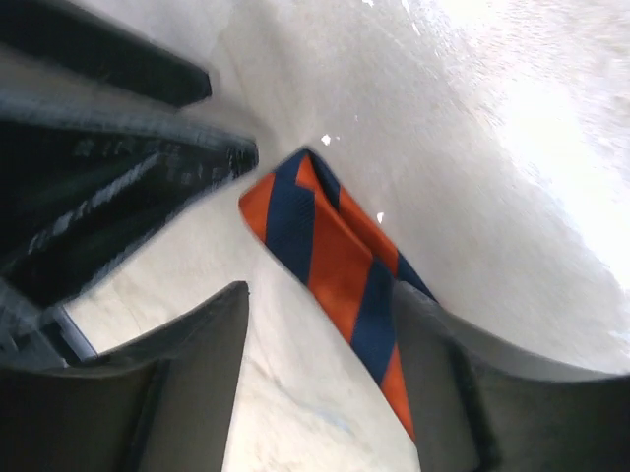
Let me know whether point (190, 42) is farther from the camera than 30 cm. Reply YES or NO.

NO

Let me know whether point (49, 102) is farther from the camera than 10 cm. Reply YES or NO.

NO

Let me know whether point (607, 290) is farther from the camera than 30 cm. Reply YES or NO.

NO

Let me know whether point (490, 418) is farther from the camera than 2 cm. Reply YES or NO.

YES

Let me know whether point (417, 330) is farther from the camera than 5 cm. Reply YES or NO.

YES

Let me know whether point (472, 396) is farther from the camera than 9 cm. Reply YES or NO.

NO

